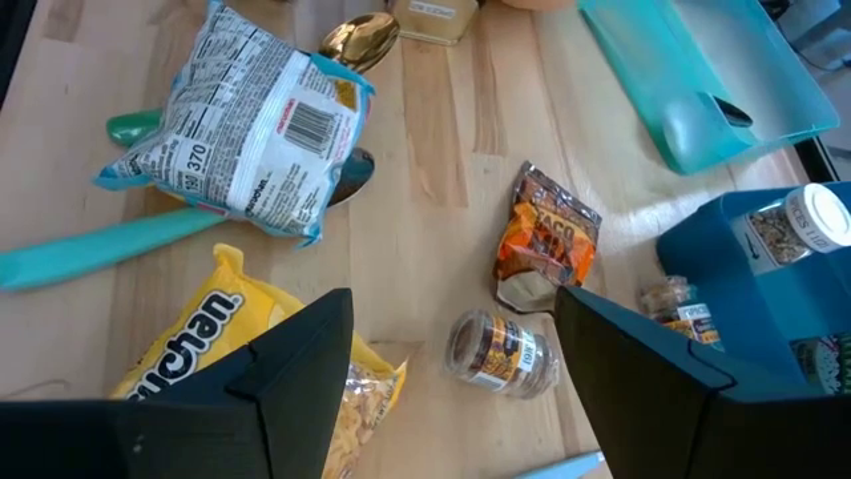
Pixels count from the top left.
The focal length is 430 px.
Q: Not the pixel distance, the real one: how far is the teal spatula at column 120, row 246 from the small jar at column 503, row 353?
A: 20.5 centimetres
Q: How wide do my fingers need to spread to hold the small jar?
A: 4.0 centimetres
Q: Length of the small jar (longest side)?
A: 6.6 centimetres
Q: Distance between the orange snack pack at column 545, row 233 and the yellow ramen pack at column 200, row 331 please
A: 22.1 centimetres
